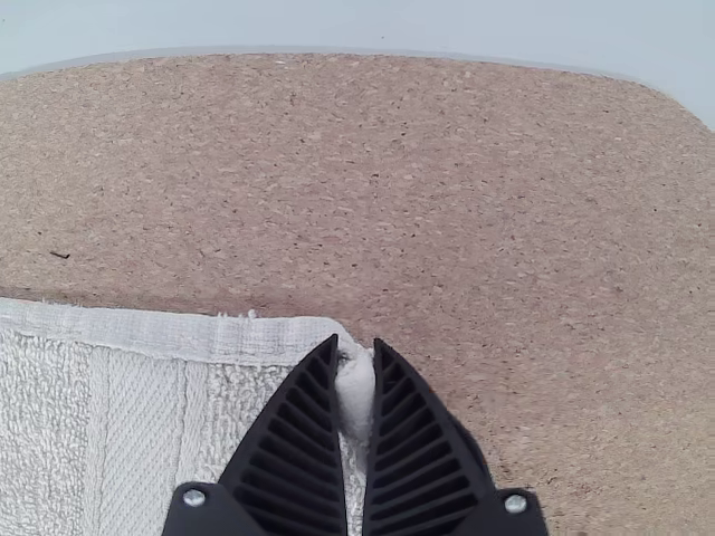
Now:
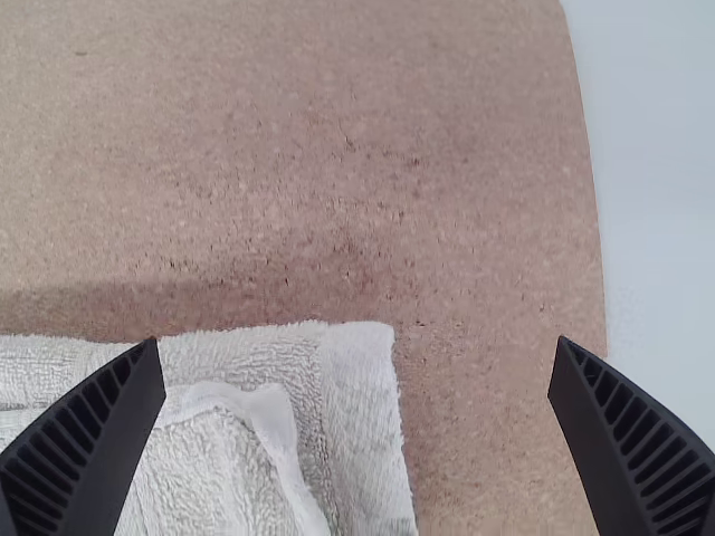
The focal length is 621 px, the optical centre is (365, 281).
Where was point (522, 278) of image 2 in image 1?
out of view
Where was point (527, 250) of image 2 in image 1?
out of view
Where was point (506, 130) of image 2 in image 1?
[690, 430]
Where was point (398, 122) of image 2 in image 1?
[570, 435]
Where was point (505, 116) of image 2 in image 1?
[691, 410]
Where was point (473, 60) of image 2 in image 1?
[662, 326]
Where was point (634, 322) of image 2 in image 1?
out of view
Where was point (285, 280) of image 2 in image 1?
out of view
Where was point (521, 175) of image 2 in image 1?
[696, 489]
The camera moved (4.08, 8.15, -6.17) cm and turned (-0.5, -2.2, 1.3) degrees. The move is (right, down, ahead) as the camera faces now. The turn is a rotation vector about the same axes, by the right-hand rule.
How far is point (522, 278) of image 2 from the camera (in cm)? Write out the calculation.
In image 1: out of view, so can't triangulate
Depth ≈ 17.6 cm
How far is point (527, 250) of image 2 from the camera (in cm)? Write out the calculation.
In image 1: out of view, so can't triangulate
Depth ≈ 17.8 cm
